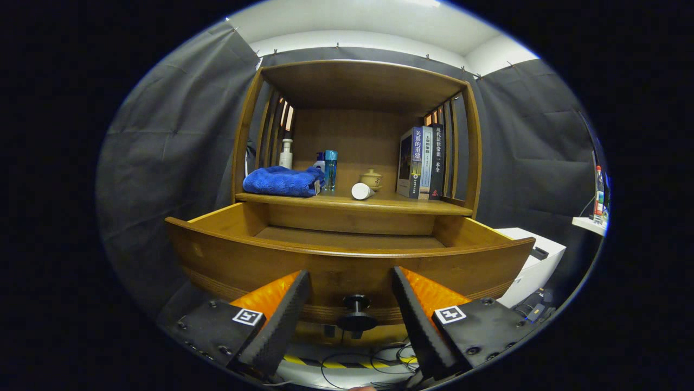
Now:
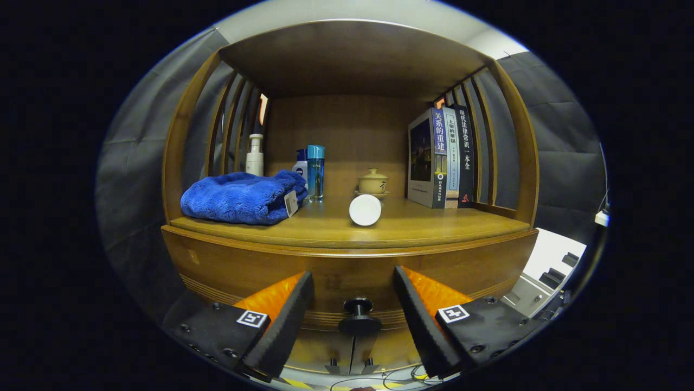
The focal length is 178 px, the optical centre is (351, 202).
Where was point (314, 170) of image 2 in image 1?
[329, 168]
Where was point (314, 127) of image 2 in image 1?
[329, 135]
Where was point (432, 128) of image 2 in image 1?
[413, 142]
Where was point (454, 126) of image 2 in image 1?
[430, 140]
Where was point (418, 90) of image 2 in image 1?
[412, 108]
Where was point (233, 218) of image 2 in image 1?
[287, 191]
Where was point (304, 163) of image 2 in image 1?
[322, 162]
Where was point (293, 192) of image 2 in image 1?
[318, 181]
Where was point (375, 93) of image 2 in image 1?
[377, 110]
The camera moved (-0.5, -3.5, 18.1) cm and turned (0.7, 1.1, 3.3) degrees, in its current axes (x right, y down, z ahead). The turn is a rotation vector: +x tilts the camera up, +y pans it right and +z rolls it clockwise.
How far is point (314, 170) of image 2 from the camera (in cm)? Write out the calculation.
Match in image 1: (329, 168)
Lens distortion: small
Corrected for the turn = (329, 168) rotated by (-0.7, -1.1, -3.3) degrees = (324, 172)
Parallax in x = 324 - 314 = 10 px
Pixels from centre = 324 - 351 = -27 px
Depth = (focal length * move right - pixels from centre * move ahead) / parallax = (178 * (-0.5) - (-27) * 18.1) / 10 = (-89 - (-488.7)) / 10 = 399.7 / 10 = 40.0 cm
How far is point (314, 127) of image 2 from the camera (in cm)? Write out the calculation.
Match in image 1: (329, 135)
Lens distortion: too large to triangulate
Depth ~ 49.2 cm
